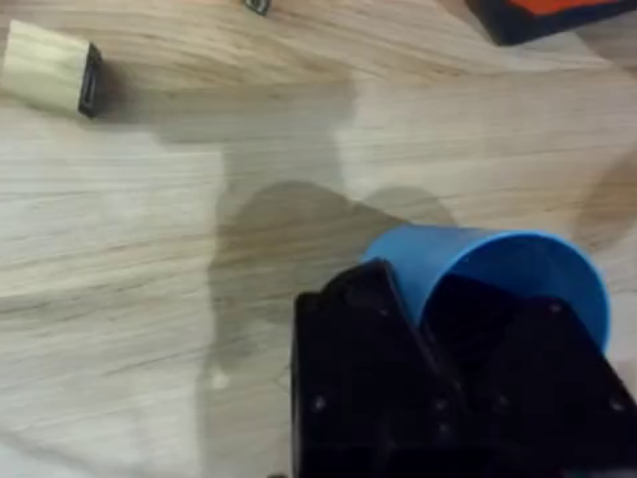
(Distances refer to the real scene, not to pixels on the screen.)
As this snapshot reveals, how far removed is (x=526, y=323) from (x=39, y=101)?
201mm

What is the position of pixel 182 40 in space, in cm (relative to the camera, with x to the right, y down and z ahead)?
(-6.6, -9.6, 23.2)

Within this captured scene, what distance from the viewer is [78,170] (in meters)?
0.224

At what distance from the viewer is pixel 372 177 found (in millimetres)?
265

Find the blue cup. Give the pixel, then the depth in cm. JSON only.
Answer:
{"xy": [487, 267], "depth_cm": 21.8}

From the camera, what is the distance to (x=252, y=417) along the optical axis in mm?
260

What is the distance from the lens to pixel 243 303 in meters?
0.252

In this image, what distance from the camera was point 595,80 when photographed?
29.6 centimetres

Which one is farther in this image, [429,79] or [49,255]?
[429,79]

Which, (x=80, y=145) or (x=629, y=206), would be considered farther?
(x=629, y=206)

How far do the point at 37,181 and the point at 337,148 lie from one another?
14.9 centimetres

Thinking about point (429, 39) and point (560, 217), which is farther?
point (560, 217)

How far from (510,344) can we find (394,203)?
0.438 ft

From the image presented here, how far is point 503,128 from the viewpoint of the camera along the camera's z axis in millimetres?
283

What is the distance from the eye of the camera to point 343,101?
25.6 cm

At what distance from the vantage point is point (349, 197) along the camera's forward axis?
0.862 ft

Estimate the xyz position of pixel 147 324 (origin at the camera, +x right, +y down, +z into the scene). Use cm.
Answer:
(-8.7, 4.4, 24.0)

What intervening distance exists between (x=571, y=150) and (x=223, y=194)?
20.6 centimetres
